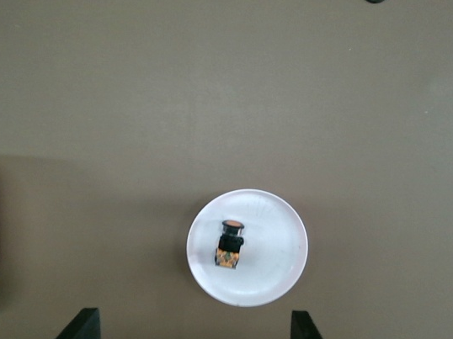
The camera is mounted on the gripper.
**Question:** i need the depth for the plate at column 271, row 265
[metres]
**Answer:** About 0.518 metres

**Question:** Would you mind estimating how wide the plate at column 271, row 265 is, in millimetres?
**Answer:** About 185 millimetres

